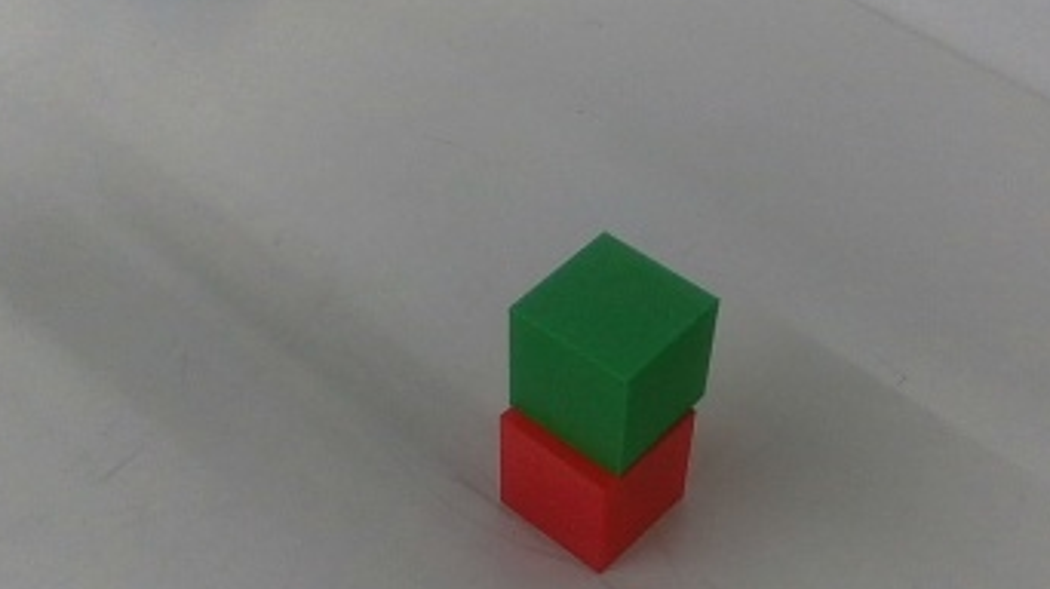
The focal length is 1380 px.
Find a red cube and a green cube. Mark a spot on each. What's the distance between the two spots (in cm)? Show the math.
Red cube: at (587, 507), depth ≈ 47.5 cm
Green cube: at (615, 317), depth ≈ 43.3 cm
Gap in the image plane ≈ 6.3 cm
Depth gap = 47.5 − 43.3 = 4.2 cm
Straight-line distance = √(gap in the image plane² + depth gap²) = √(6.3² + 4.2²) = 7.6 cm
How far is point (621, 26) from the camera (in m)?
0.726
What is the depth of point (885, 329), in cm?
59.1
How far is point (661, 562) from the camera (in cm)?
50.4
